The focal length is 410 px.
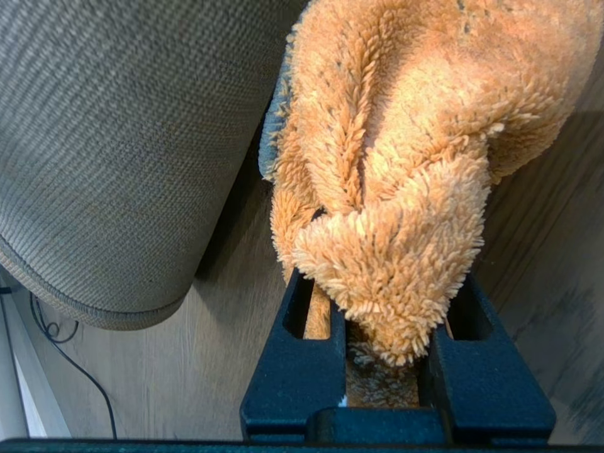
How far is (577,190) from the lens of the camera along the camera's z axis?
0.432 ft

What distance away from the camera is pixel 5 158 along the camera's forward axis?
19.3cm

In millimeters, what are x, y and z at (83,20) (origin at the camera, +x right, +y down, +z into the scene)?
(-72, -69, 142)

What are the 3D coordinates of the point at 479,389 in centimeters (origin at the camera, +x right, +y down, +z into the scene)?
(3.3, 3.0, 7.2)

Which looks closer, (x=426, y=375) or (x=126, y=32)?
(x=426, y=375)

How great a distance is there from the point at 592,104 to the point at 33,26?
187 mm

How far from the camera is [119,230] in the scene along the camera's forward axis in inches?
9.03

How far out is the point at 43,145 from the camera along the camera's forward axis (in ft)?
0.593

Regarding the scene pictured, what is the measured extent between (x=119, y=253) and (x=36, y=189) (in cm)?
5.7

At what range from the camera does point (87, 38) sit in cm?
14.6

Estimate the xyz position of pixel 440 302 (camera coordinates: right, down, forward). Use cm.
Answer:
(2.9, 1.6, 8.3)

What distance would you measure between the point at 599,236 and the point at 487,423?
3.88 inches

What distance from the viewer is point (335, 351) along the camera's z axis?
0.260ft

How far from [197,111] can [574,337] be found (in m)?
0.175

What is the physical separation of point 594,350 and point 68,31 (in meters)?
0.213

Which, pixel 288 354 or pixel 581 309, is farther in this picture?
pixel 581 309

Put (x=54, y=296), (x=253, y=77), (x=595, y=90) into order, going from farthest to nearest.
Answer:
(x=54, y=296) > (x=253, y=77) > (x=595, y=90)

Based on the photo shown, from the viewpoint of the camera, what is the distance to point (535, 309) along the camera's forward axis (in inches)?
5.82

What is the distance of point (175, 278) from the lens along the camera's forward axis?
0.294 metres

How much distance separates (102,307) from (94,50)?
190 millimetres

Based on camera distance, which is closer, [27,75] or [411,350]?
[411,350]

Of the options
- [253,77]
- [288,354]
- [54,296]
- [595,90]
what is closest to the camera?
[288,354]

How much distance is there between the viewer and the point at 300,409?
2.64 inches
